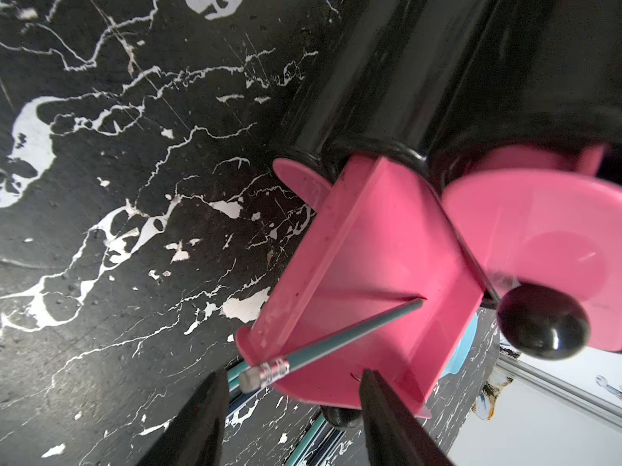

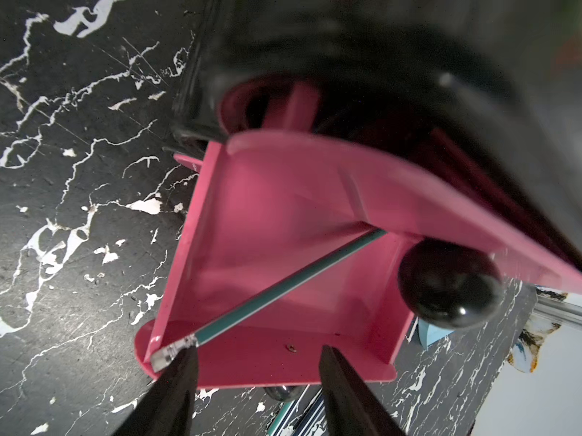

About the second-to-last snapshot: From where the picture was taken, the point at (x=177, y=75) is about 0.147 metres away.
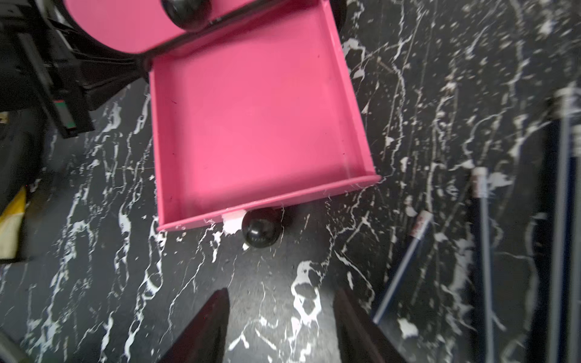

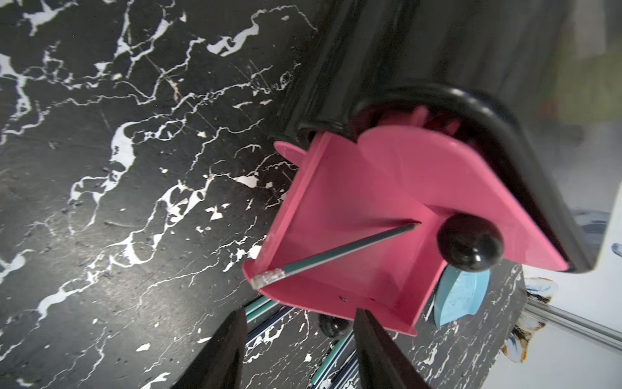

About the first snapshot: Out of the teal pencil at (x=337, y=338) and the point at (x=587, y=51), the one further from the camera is the teal pencil at (x=337, y=338).
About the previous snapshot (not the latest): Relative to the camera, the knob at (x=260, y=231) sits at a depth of 0.148 metres.
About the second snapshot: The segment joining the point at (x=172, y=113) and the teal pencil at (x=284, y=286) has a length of 0.141 metres.
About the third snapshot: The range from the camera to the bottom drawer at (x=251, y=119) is 0.197 metres.
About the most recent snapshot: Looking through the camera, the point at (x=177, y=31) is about 0.176 metres away.
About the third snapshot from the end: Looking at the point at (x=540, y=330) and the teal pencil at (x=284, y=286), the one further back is the point at (x=540, y=330).
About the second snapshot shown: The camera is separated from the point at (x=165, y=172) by 0.174 metres.
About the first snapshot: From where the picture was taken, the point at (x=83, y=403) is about 0.144 metres away.
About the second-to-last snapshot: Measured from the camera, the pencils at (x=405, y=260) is 0.142 metres away.
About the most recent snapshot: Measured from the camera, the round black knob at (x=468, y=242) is 0.119 metres away.
